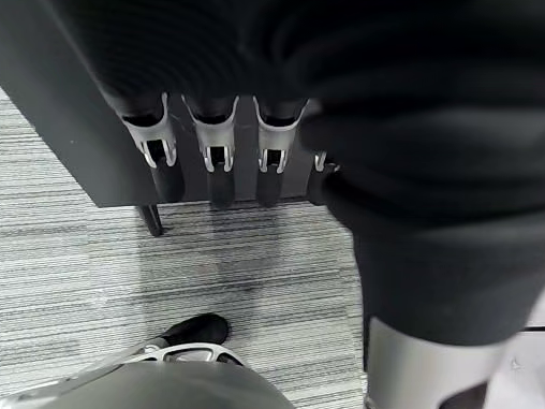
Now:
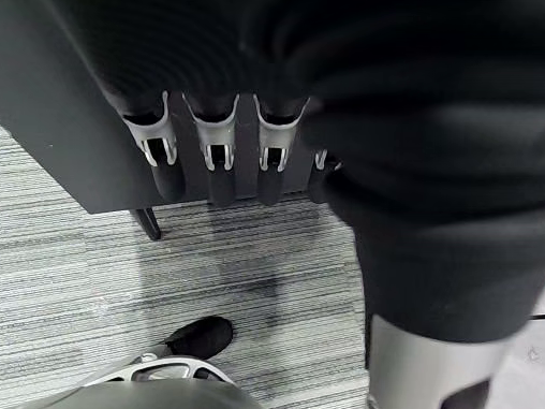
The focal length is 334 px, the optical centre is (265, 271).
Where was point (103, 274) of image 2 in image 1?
[104, 267]
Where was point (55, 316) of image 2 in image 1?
[54, 305]
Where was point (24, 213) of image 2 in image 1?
[28, 202]
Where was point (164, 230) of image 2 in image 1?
[166, 227]
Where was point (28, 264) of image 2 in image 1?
[30, 253]
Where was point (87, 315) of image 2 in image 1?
[85, 306]
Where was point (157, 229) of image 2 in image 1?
[159, 225]
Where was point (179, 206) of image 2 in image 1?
[181, 204]
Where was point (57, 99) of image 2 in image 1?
[85, 101]
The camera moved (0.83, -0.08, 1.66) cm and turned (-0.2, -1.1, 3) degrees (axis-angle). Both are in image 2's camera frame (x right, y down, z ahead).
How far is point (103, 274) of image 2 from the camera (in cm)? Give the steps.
Match in image 1: (104, 267)
Lens distortion: small
Corrected for the turn = (104, 267) rotated by (0.2, 1.1, -3) degrees = (112, 274)
Shift in x = 112 - 103 = 9 px, too small to triangulate
Depth by eye ≈ 63.0 cm
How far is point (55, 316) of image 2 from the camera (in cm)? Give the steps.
Match in image 1: (54, 305)
Lens distortion: small
Corrected for the turn = (54, 305) rotated by (0.2, 1.1, -3) degrees = (65, 314)
Shift in x = 65 - 55 = 10 px
Pixels from centre = 65 - 265 = -200 px
Depth = (focal length × move right - pixels from centre × move ahead) / shift = (334 × 0.83 - (-200) × 1.66) / 10 = (277.22 - (-332)) / 10 = 609.22 / 10 = 60.9 cm
